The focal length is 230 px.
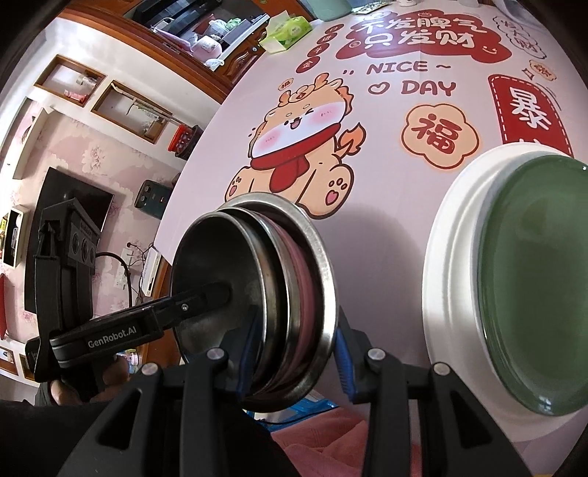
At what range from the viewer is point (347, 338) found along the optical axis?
92 millimetres

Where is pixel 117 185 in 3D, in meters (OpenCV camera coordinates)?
(-1.288, -0.487, 1.202)

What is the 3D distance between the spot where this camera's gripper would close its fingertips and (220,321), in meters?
0.069

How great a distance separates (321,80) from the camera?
0.936 feet

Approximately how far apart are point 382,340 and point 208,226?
151 mm

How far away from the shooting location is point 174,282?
160 millimetres

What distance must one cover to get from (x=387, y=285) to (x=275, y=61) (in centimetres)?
60.8

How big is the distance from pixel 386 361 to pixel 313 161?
22.4 centimetres

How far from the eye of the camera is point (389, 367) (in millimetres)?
69

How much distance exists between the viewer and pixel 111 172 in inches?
44.64

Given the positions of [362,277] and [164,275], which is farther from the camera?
[164,275]

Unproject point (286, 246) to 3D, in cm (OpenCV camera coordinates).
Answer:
(-0.4, -0.3, 11.5)

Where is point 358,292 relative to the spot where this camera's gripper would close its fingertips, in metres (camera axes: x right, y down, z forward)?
(0.050, -0.005, 0.044)

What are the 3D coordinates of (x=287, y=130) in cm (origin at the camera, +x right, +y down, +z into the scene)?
(-1.0, -17.6, 28.9)

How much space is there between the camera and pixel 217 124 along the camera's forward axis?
471mm

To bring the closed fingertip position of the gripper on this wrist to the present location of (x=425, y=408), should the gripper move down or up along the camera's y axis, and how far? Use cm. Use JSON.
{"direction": "down", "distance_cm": 2.1}

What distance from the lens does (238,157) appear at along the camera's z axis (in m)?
0.344

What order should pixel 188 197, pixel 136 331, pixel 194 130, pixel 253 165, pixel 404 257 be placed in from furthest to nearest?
pixel 194 130 → pixel 188 197 → pixel 253 165 → pixel 404 257 → pixel 136 331

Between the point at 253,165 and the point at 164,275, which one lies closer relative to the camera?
the point at 253,165

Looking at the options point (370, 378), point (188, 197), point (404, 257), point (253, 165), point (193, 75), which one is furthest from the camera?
point (193, 75)

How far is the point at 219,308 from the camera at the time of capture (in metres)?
0.162

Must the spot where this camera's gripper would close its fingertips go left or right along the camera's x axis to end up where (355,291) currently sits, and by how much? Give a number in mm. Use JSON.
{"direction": "right", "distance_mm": 48}

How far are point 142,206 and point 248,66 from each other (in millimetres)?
1222

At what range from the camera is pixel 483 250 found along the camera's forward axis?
0.334 ft

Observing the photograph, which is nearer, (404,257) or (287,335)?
(287,335)

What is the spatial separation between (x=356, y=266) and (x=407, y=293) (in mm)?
48

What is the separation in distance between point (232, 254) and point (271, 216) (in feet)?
0.144
